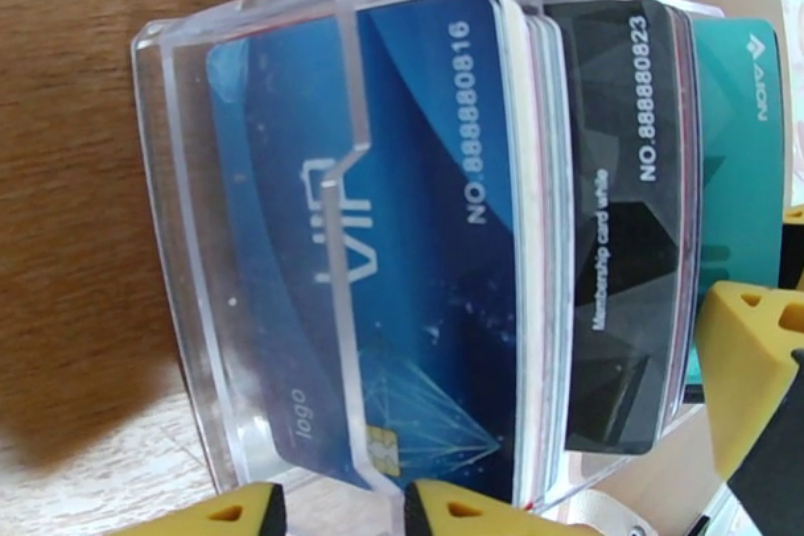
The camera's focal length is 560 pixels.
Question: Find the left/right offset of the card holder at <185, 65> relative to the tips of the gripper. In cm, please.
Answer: left 3 centimetres

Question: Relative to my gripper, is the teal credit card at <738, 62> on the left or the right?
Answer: right

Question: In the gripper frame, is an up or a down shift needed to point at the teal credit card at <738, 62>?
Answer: up

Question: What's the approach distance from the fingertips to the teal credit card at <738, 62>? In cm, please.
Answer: 4 centimetres

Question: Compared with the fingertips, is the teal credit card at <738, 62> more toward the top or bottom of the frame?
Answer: top

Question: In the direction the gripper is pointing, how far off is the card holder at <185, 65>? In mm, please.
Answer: 37 millimetres

